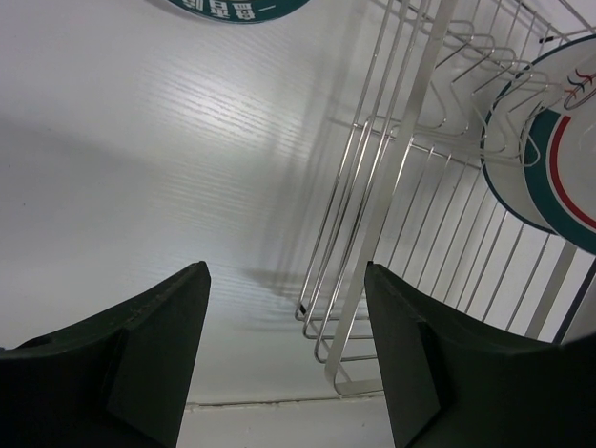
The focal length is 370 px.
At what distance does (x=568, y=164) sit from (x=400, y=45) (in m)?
0.196

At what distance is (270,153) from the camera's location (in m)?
0.319

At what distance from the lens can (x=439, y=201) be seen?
441 mm

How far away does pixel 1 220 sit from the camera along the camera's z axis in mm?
245

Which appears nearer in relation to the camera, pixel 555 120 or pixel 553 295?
pixel 555 120

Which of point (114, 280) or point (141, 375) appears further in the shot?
point (114, 280)

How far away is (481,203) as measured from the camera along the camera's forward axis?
1.579 ft

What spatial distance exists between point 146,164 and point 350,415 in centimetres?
40.4

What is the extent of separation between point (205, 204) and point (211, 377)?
6.96 inches

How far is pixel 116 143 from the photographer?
263 millimetres

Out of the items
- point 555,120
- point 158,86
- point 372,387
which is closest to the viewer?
point 158,86

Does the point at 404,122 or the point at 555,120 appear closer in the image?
the point at 404,122

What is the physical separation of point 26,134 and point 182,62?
11.1 cm

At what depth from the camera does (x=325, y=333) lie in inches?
16.51

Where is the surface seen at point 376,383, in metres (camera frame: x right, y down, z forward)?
(0.069, 0.140, 0.326)

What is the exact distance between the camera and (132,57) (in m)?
0.250

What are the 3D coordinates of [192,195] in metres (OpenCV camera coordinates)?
(-0.084, -0.023, 0.299)

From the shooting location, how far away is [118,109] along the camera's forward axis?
10.09 inches

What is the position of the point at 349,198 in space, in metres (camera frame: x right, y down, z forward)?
(0.051, -0.026, 0.373)

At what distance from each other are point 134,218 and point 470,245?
16.41 inches

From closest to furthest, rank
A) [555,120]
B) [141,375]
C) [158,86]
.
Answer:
[141,375] → [158,86] → [555,120]

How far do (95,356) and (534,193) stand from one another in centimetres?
41.6

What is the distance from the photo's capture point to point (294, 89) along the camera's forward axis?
311 mm
